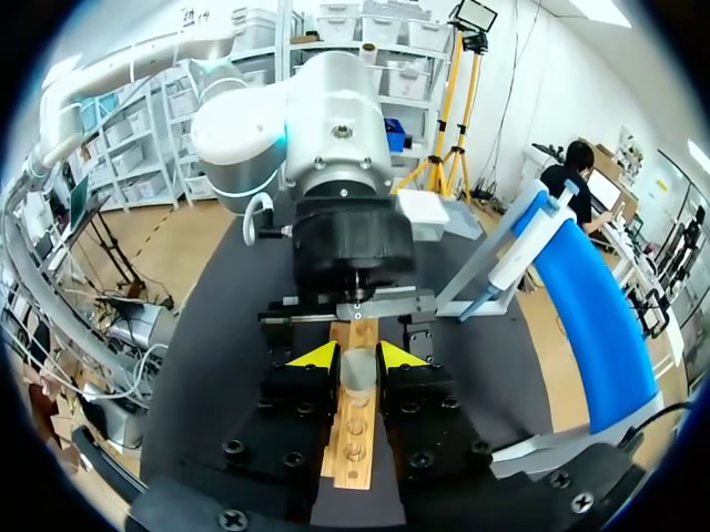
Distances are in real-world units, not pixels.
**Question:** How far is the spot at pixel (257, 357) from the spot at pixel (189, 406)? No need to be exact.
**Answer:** 6 in.

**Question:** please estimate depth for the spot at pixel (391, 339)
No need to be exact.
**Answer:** 14 in.

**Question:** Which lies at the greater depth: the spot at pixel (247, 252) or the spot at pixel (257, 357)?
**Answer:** The spot at pixel (247, 252).

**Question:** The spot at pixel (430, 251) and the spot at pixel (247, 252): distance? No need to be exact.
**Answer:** 16 in.

